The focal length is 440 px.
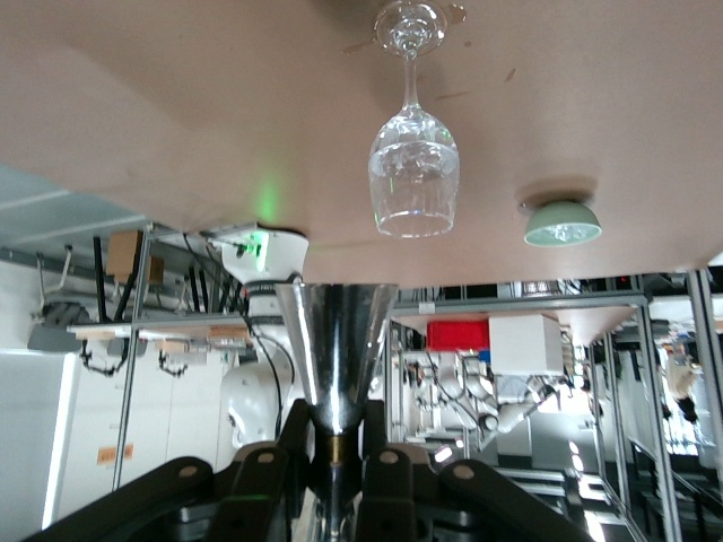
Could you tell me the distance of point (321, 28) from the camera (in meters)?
0.407

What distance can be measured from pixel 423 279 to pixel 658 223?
2.284 ft

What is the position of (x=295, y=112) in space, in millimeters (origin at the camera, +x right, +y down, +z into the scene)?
(-86, -201, 538)

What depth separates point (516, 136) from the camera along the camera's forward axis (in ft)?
1.925

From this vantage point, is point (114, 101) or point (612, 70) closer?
point (612, 70)

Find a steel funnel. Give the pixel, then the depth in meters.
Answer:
(336,351), 0.128 meters

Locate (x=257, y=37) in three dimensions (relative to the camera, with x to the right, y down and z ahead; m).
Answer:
(-0.104, -0.229, 0.418)

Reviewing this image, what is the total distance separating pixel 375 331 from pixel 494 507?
0.056 m

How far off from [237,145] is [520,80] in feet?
1.234

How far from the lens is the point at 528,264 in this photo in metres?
1.256

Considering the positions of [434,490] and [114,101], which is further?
[114,101]

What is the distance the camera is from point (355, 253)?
115.8cm

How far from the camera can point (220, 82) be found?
1.585 ft

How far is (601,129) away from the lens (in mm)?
567

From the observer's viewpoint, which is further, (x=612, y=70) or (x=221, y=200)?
(x=221, y=200)

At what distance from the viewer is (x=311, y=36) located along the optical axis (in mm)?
416

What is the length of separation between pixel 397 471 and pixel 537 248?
1083mm

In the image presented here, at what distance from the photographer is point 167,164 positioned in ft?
2.186
